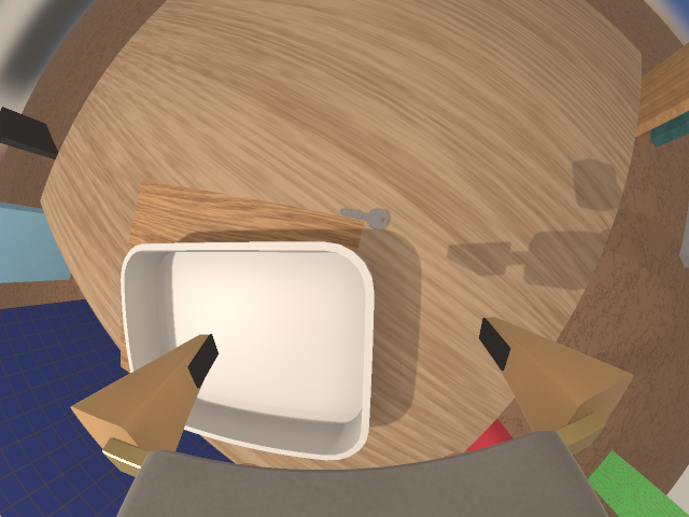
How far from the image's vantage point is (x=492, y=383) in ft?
0.812

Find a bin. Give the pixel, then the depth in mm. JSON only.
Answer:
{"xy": [262, 338], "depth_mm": 269}

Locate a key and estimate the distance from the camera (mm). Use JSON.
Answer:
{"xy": [370, 217], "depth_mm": 259}

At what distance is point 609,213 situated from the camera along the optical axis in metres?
0.232

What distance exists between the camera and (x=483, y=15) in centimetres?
24.8

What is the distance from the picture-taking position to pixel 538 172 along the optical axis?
9.62 inches

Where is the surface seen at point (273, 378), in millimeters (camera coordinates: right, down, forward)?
(-75, 127, 267)

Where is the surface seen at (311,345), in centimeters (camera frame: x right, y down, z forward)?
(-3.3, 8.6, 26.3)

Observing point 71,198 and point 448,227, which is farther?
point 71,198

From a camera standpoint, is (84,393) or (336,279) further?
(84,393)

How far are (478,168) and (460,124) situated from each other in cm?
5.3

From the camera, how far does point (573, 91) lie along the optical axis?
0.236m

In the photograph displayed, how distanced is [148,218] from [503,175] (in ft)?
1.392

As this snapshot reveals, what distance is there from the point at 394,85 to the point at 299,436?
1.261ft

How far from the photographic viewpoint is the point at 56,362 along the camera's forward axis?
378 mm

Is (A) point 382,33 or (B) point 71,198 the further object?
(B) point 71,198

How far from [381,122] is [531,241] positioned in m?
0.203

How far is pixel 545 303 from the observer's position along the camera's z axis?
24.3 cm

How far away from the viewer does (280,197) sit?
0.891 ft
